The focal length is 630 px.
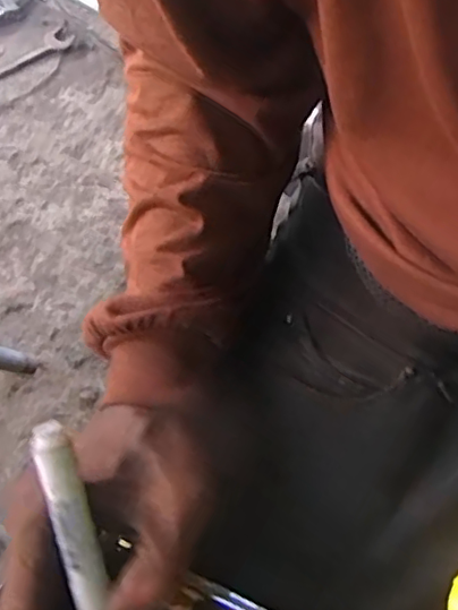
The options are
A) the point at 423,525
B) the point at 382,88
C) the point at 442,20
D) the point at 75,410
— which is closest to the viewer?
the point at 442,20

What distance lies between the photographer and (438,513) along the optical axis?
0.319m

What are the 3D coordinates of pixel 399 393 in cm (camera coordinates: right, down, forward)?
(9.3, 4.7, 33.9)

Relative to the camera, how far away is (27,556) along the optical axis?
26.9 centimetres

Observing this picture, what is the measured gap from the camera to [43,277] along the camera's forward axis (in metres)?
0.699

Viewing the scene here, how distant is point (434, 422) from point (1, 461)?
440 mm

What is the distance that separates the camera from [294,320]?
360 mm

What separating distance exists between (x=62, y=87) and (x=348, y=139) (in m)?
0.601

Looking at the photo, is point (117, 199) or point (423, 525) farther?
point (117, 199)

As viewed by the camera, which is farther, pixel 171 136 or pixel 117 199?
pixel 117 199

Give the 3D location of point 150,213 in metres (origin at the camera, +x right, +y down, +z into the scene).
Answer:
(-0.042, -0.050, 0.346)

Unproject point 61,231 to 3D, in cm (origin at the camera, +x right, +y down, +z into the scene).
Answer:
(-18.4, -8.3, 72.0)

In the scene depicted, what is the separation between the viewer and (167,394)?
1.039ft

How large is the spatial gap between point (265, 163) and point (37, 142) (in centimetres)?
48.3

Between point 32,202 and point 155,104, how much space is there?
1.399 feet

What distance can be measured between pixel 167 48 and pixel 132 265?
0.113 metres

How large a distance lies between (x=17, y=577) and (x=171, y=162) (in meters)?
0.206

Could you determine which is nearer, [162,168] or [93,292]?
[162,168]

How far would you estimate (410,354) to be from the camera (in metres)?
0.349

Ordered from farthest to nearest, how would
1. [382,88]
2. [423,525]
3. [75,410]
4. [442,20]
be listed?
1. [75,410]
2. [423,525]
3. [382,88]
4. [442,20]

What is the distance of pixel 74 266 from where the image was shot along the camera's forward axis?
702 mm

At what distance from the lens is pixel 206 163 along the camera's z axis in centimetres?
34.0

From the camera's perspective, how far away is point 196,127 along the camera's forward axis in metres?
0.339
